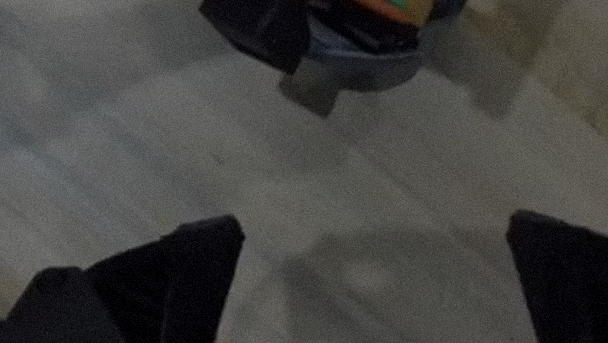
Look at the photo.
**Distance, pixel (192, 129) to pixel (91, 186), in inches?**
3.5 in

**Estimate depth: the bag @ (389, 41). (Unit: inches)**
17.0 in

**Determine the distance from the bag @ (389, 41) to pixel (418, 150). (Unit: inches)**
3.4 in

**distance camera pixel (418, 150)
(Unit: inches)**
18.1 in

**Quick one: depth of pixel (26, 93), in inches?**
19.0 in

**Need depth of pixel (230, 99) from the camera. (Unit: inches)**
18.6 in

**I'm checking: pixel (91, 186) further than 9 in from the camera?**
yes

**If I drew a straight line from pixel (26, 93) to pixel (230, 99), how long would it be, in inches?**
6.1 in

